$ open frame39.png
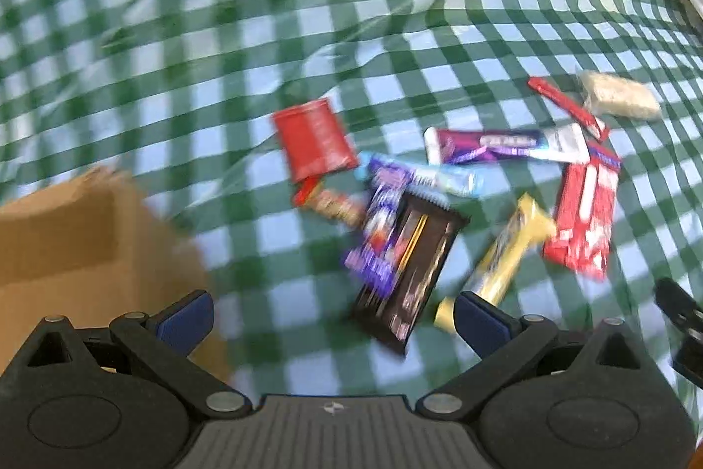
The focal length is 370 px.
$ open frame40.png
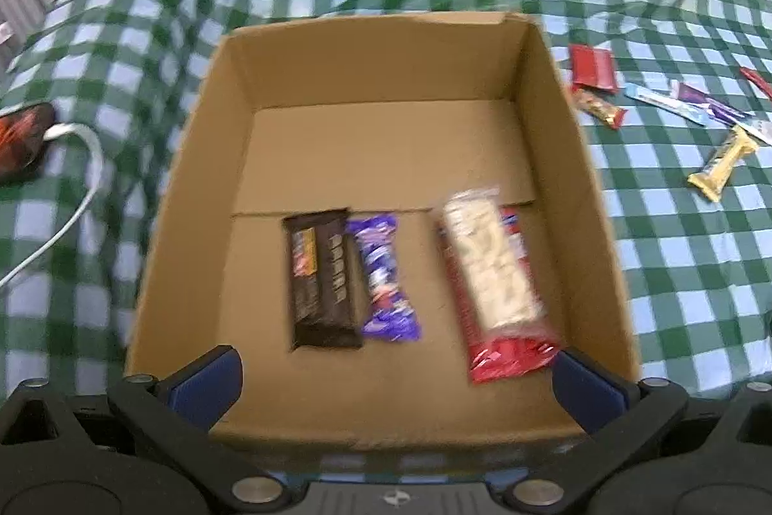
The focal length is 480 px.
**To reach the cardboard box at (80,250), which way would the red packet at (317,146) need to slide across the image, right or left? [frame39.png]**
left

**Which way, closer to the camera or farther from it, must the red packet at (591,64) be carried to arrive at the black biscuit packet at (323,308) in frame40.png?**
closer

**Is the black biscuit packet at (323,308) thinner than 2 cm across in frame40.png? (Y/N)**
N

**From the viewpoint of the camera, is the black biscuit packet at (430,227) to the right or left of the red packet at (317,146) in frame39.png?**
right

